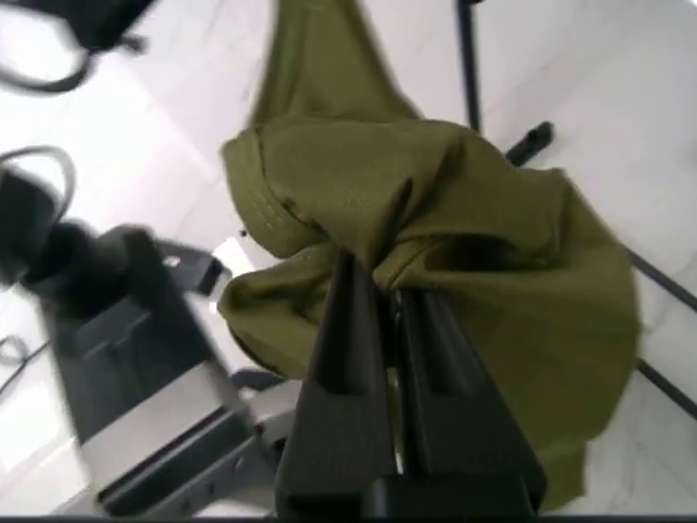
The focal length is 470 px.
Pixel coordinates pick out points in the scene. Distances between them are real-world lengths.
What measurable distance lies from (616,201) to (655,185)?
0.078 m

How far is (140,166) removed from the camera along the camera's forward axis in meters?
1.320

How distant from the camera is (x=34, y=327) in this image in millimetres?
1187

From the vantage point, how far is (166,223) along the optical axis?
1.207m

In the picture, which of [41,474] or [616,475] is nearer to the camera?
[616,475]

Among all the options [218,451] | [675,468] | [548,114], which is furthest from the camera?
[548,114]

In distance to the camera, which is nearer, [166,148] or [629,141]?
[629,141]

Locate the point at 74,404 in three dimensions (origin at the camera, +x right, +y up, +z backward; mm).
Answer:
(-267, -139, -445)

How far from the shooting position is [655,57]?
1.021m

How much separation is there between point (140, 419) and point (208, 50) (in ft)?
4.446

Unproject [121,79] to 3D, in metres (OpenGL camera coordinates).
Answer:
(-0.756, 0.606, -1.525)

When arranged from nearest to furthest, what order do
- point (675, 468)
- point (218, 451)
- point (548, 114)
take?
point (218, 451)
point (675, 468)
point (548, 114)

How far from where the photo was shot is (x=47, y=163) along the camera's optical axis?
1423mm

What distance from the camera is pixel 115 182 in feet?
4.321

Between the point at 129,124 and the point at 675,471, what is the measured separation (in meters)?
1.550

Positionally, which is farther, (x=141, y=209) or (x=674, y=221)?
(x=141, y=209)

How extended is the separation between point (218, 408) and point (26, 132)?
5.170ft

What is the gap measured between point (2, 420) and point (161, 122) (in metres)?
0.887

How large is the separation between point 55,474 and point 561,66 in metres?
1.450

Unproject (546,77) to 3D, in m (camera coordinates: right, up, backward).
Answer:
(0.454, 0.422, -1.077)

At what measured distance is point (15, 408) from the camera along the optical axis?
1.083 meters

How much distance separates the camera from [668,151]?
91.7cm

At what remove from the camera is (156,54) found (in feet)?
5.047
